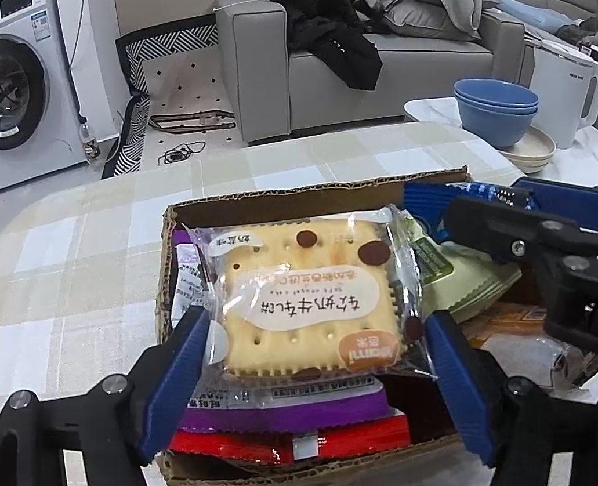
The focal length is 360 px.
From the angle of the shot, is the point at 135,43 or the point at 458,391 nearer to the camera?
the point at 458,391

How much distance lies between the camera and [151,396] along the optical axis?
0.265 feet

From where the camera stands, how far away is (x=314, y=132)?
5.901 feet

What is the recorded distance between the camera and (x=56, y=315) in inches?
14.95

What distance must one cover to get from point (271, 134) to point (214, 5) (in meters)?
0.898

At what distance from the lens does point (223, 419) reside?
13.9 centimetres

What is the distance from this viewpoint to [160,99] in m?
2.133

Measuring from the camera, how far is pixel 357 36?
1.433 m

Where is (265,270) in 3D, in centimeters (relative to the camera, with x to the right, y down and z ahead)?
(-1.3, 1.1, 13.9)

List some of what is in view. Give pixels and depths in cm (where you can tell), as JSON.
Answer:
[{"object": "checked table", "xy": [57, 273], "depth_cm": 42.9}, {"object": "cardboard box", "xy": [318, 479]}, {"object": "cracker packet", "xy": [310, 302], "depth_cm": 12.8}]

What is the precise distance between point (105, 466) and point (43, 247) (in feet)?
1.791

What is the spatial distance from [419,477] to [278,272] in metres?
0.249

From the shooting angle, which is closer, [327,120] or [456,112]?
[456,112]

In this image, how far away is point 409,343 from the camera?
12.0 centimetres

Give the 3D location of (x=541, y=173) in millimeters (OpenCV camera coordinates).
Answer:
(608, -170, 743)

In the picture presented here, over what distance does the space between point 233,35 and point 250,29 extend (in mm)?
83

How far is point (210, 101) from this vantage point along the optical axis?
2137mm
